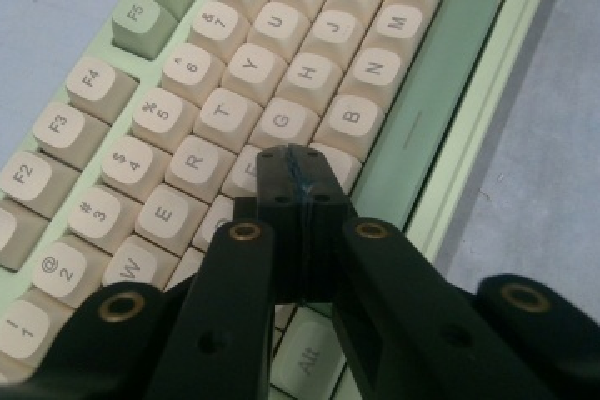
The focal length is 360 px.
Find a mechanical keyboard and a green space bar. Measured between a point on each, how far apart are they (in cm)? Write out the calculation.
Mechanical keyboard: pixel (190, 125), depth ≈ 11.9 cm
Green space bar: pixel (422, 109), depth ≈ 10.9 cm
Offset in the image plane ≈ 7.2 cm
Depth offset = 11.9 - 10.9 = 1.0 cm
Distance = √(offset in the image plane² + depth offset²) = √(7.2² + 1.0²) = 7.3 cm
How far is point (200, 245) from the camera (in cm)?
10.6
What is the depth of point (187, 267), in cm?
10.5
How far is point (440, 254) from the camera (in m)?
0.122
